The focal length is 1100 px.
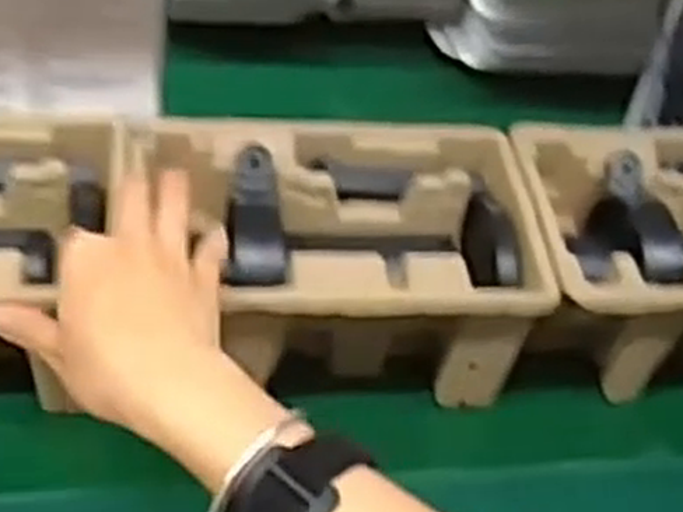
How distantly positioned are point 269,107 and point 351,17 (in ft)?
0.347

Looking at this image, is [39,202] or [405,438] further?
[405,438]

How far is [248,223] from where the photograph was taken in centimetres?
59.9

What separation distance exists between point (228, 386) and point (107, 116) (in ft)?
0.779

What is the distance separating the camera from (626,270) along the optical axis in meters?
0.593

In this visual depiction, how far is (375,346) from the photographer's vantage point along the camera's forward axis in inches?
25.29

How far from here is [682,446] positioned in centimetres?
67.3

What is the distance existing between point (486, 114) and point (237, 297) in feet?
1.311

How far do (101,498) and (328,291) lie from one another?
183 mm

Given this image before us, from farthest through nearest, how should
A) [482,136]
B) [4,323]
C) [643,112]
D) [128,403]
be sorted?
[643,112] → [482,136] → [4,323] → [128,403]

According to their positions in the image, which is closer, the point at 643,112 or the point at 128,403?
the point at 128,403

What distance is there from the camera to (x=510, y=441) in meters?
0.680

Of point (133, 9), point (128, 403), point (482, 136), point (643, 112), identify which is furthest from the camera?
point (643, 112)

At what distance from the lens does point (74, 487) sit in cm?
62.3

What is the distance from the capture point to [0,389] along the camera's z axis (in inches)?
24.66

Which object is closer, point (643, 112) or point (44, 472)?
point (44, 472)

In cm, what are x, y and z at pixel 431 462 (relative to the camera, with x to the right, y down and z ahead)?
(5.6, 12.8, 69.0)

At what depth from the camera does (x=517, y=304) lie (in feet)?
1.875

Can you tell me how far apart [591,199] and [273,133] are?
0.198 metres

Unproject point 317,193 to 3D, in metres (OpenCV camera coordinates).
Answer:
(-0.014, -0.036, 0.628)

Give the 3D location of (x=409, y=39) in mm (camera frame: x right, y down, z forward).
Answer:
(56, -178, 903)

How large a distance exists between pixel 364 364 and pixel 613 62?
0.332 meters

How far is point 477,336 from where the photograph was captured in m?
0.605
